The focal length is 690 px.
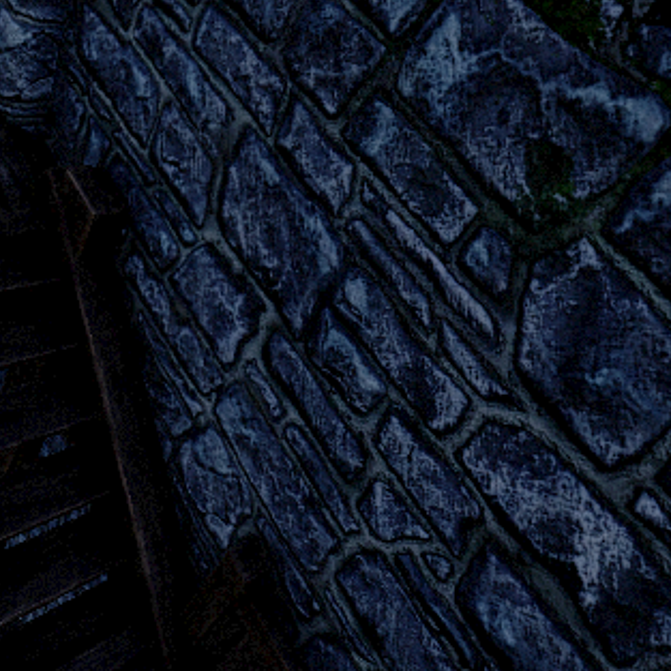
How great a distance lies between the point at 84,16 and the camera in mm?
3775

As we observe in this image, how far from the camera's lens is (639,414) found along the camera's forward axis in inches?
79.6

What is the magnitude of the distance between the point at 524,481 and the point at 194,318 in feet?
6.36

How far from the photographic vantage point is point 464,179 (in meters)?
2.23

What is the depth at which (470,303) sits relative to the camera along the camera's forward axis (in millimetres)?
2349

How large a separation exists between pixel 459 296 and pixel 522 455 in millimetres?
560

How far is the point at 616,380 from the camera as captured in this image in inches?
80.4

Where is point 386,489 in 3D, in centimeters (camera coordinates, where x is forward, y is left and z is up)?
(289, -22, -58)

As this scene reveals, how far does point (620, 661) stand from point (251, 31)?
2665 millimetres

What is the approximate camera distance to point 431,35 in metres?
2.16

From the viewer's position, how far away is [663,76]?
1689 millimetres

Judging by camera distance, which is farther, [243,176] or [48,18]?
[48,18]

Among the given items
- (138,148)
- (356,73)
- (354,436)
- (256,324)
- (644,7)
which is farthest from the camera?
(138,148)

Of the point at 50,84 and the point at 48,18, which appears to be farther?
the point at 50,84

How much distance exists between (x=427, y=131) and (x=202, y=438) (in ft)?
7.28

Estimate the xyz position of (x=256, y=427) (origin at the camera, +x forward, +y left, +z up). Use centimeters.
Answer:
(346, 37, -41)

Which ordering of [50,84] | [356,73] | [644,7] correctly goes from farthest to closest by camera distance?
[50,84]
[356,73]
[644,7]

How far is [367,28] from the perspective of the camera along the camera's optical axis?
235 centimetres

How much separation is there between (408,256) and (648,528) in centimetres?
114

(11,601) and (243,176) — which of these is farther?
(11,601)

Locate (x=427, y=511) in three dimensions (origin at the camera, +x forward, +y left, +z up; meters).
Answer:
(2.75, -0.36, -0.64)

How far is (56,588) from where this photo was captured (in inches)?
156

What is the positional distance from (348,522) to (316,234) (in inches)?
48.5
